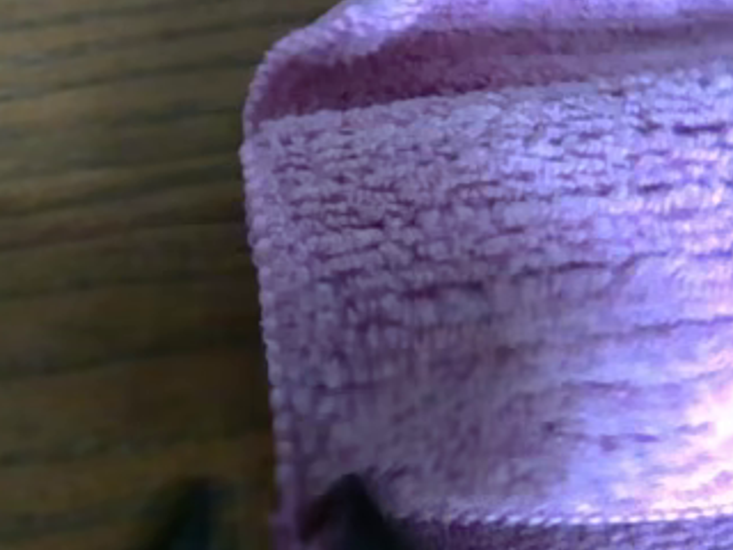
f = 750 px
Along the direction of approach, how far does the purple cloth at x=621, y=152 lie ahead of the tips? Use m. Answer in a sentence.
Along where the gripper points, the separation between its tips and the purple cloth at x=621, y=152 is 0.032 metres.
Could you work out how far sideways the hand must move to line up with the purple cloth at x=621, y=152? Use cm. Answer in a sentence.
Taken left-right from the claw, the purple cloth at x=621, y=152 is located 5.1 centimetres right.
